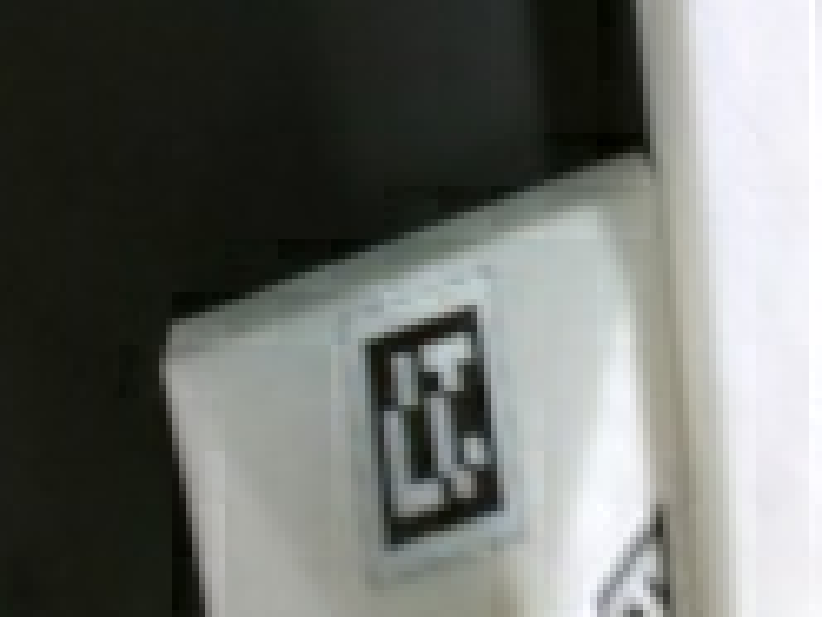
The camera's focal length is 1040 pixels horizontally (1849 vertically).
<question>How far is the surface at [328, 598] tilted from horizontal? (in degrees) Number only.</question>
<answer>31</answer>
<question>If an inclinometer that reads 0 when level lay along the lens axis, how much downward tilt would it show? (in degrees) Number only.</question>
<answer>66</answer>
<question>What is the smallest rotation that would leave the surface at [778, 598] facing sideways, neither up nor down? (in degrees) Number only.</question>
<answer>88</answer>
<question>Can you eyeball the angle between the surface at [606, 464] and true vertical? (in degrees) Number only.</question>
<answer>65</answer>
